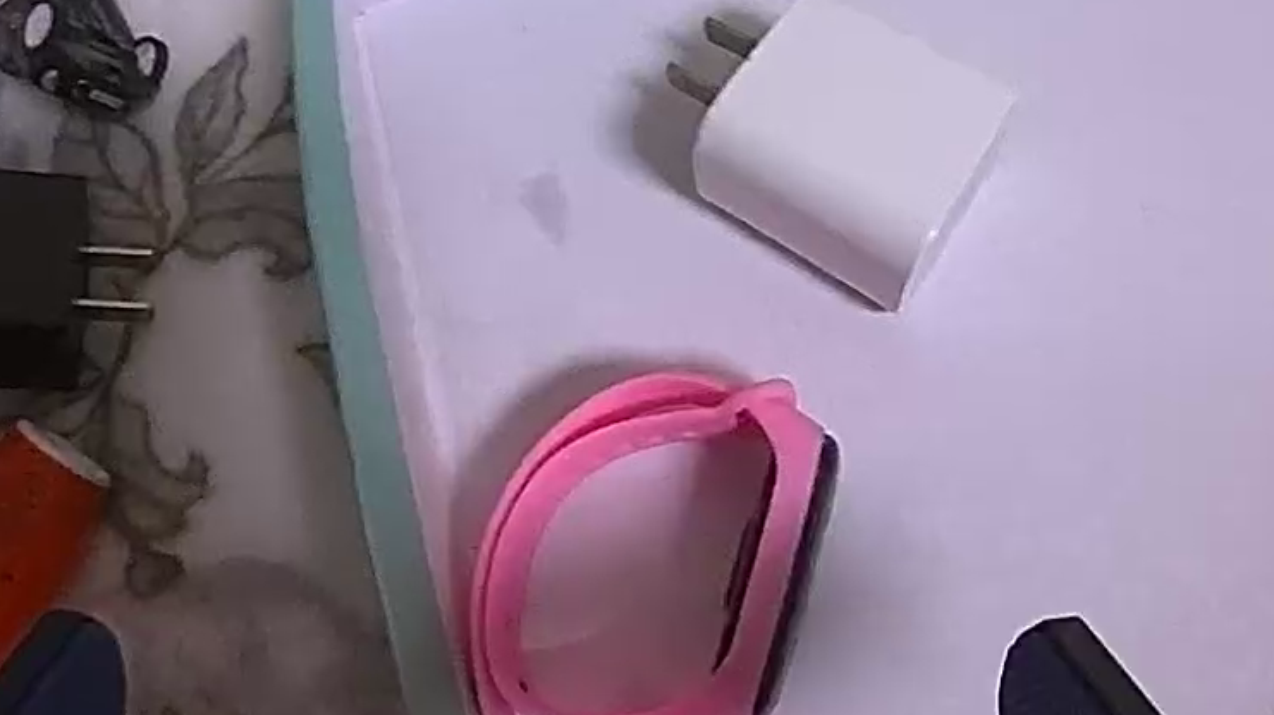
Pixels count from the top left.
If a divider were set up midway between the toy car and the white charger, which compartment would the toy car end up in, from the camera's view: left or right? -> Left
Is the claim 'the white charger is not on the right side of the photo' correct? -> No
If you cut the photo in half but wanted to keep the toy car, which half would you throw away, right or left? -> Right
